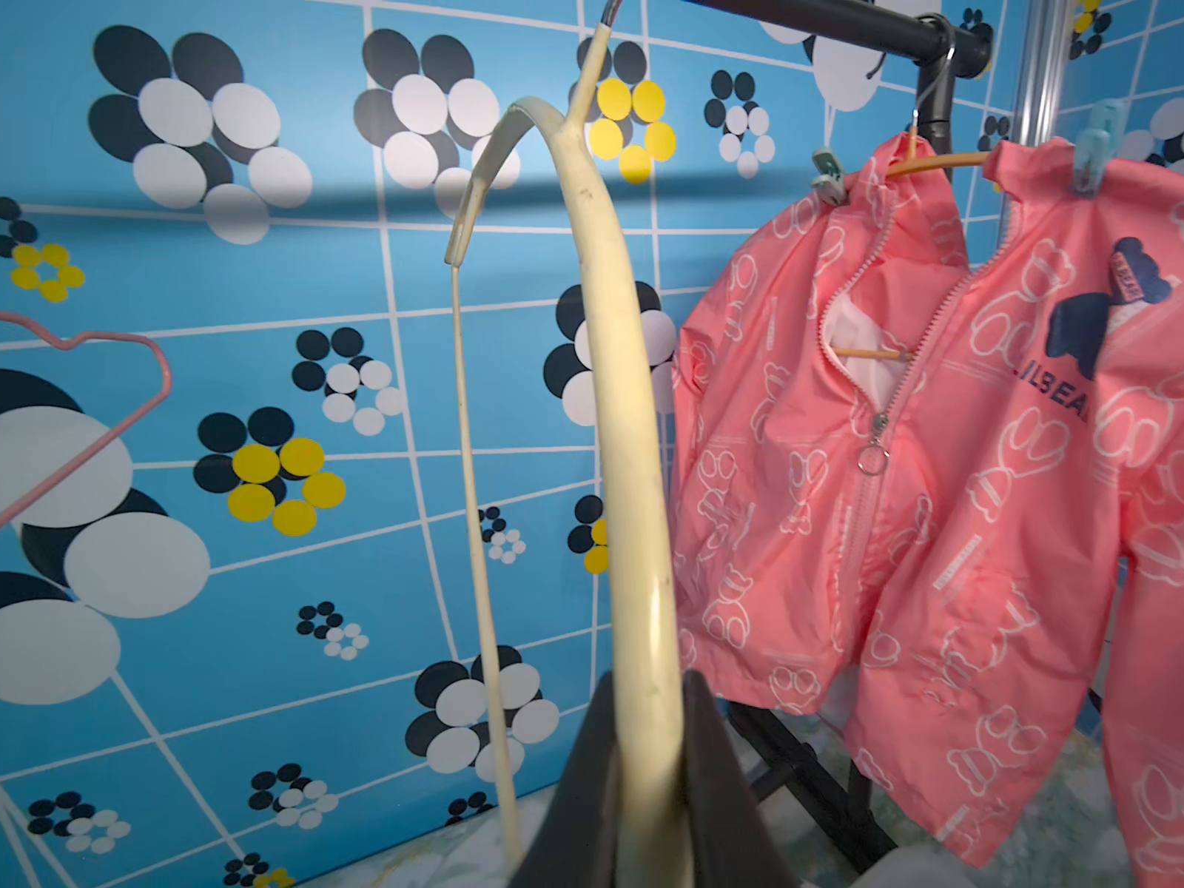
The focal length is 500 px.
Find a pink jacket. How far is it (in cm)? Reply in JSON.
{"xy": [1104, 411], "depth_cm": 26.2}
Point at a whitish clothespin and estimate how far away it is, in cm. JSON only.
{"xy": [1100, 140], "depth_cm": 24.5}
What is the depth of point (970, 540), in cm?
31.4
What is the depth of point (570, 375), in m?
0.527
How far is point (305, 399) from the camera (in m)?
0.448
